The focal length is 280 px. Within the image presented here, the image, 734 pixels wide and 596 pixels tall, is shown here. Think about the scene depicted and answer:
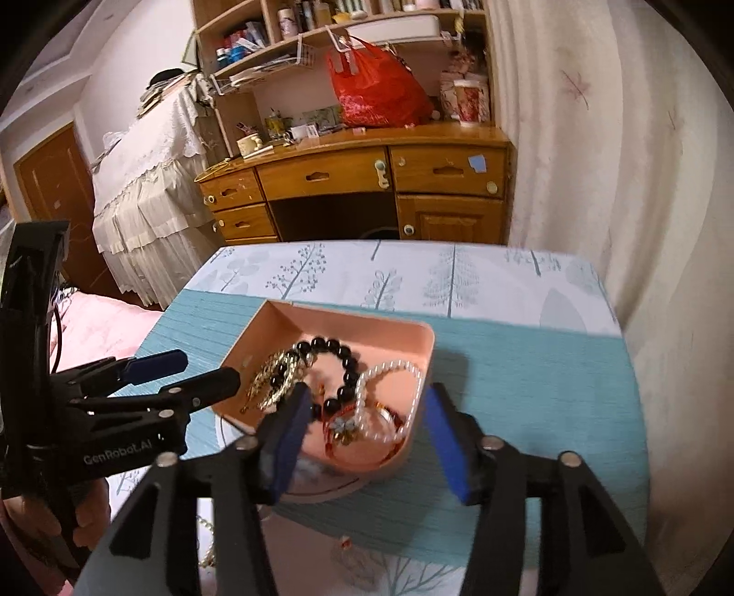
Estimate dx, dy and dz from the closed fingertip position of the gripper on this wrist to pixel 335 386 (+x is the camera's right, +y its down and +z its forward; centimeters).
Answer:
(-3.1, 2.8, 12.0)

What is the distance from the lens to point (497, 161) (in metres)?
0.622

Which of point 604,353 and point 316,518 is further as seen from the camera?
point 604,353

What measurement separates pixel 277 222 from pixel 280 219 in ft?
0.049

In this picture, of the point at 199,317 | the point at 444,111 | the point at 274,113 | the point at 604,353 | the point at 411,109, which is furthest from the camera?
the point at 274,113

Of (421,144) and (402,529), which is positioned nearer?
(402,529)

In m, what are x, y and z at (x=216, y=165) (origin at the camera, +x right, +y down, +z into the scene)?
(-0.688, -0.679, 1.002)

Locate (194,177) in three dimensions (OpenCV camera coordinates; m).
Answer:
(-0.806, -0.640, 1.002)

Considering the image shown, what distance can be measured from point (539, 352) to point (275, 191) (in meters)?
0.965

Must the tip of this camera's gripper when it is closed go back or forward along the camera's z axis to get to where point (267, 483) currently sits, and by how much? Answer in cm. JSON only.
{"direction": "back", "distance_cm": 6.6}

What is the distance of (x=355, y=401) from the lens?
229 millimetres

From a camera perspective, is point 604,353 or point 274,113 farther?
point 274,113

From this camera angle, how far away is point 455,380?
0.234 metres

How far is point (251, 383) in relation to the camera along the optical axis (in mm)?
256

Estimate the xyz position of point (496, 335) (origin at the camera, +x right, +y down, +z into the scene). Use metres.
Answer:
(0.127, 0.020, 0.259)

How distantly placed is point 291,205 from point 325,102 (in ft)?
1.889

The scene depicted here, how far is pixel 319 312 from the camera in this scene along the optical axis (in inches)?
10.26

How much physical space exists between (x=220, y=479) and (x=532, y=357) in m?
0.262

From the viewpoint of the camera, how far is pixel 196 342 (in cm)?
32.6

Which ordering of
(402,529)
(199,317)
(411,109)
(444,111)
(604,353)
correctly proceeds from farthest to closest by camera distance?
(444,111)
(411,109)
(199,317)
(604,353)
(402,529)

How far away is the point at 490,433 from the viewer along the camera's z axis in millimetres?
194

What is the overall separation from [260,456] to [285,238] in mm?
1116

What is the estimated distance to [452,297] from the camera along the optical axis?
0.997 ft

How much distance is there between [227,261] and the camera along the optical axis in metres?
0.459

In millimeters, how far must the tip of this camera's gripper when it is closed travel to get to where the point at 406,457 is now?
87

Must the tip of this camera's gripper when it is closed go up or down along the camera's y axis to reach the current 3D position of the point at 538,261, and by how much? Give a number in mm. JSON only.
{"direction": "up", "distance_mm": 109}

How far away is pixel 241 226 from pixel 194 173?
40.1cm
